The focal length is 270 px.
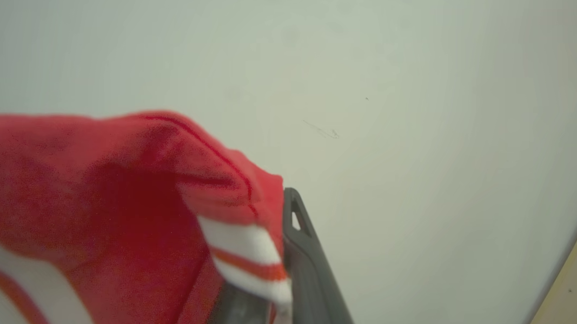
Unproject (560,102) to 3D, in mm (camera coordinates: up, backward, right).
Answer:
(135, -559, 603)

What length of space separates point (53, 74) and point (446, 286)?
96.0 centimetres

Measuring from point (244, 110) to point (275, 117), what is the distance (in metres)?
0.066

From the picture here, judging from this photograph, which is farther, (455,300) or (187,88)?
(455,300)

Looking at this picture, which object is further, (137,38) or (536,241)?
(536,241)

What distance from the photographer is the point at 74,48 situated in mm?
490

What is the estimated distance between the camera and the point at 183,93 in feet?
1.750

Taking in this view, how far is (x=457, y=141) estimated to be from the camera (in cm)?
56.9

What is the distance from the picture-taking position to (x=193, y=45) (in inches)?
20.58

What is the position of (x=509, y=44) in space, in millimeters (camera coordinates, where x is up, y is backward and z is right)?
(241, -531, 447)

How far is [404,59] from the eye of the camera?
542 millimetres

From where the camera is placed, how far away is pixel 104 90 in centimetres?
50.8

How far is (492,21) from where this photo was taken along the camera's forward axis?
51.9 cm

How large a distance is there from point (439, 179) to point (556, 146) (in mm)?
298

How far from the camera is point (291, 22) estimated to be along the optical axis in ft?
1.750

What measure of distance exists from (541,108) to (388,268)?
0.498m

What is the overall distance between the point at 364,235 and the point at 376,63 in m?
0.361

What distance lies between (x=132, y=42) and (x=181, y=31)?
9.4 centimetres

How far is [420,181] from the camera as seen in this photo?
56.9cm

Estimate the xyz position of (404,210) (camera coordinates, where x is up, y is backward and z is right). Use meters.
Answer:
(-0.109, -0.579, 0.261)

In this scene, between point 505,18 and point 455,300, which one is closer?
point 505,18
